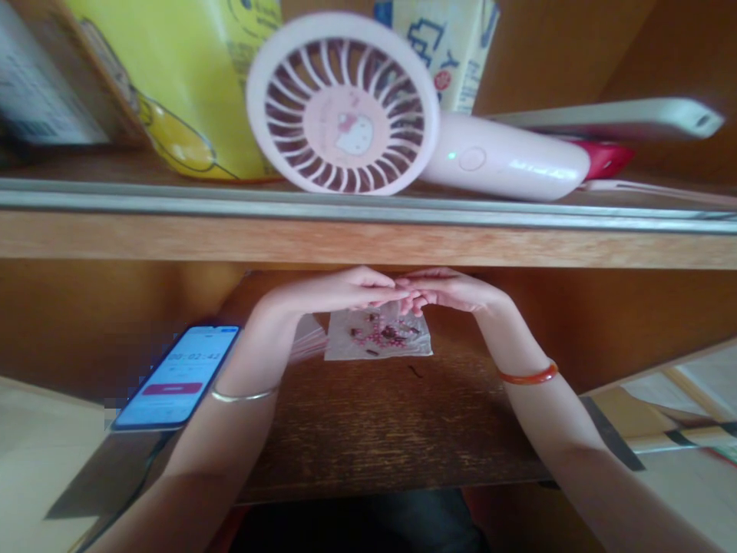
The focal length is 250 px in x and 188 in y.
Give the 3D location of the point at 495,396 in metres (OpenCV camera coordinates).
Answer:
(0.176, 0.220, 0.322)

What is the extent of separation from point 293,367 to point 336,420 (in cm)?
11.1

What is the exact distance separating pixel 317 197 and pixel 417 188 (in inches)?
2.18

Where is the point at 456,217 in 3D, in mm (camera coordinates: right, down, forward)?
(33, -30, 89)

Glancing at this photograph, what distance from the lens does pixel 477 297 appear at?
255 mm

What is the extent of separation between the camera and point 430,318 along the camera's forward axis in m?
0.45

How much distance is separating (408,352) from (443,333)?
79 millimetres

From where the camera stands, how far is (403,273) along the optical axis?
0.28 m

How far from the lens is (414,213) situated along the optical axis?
0.09 m

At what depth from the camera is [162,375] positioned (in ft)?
1.04

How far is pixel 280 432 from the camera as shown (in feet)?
0.97

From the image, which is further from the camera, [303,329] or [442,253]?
[303,329]

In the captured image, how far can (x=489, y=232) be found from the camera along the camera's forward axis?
9.1 centimetres

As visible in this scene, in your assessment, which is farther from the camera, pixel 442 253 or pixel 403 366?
pixel 403 366

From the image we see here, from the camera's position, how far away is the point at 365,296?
23.2cm

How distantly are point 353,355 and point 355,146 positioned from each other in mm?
370

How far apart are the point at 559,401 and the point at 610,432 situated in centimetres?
14.2

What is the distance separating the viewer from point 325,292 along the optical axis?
22.3 centimetres

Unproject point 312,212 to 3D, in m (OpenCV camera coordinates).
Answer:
(-0.019, -0.030, 0.089)

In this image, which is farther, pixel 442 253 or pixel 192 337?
pixel 192 337

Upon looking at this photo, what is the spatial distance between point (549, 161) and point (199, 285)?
0.47m
